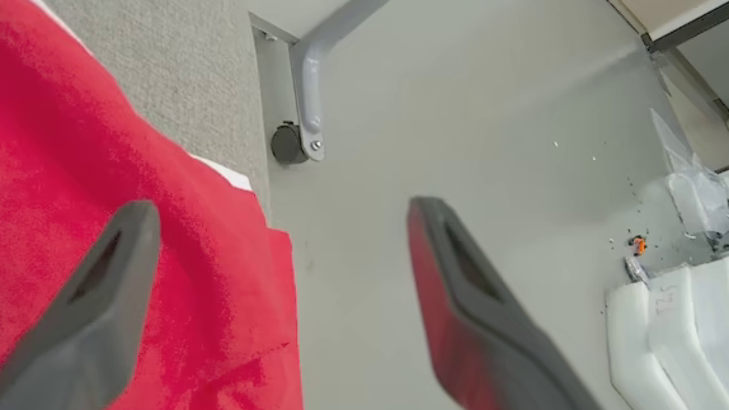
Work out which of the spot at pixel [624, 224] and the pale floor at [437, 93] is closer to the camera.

pale floor at [437, 93]

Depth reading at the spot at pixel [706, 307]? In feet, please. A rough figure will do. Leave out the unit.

5

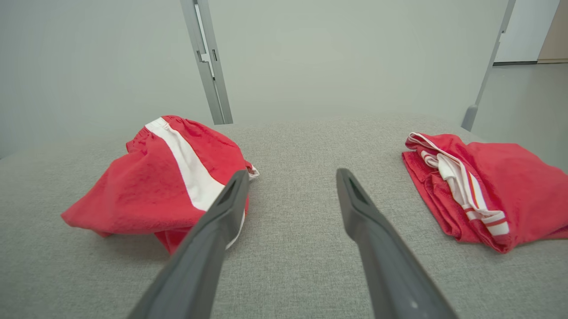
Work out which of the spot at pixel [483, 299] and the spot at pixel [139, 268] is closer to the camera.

spot at pixel [483, 299]

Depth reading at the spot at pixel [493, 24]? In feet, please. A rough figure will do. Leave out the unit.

2

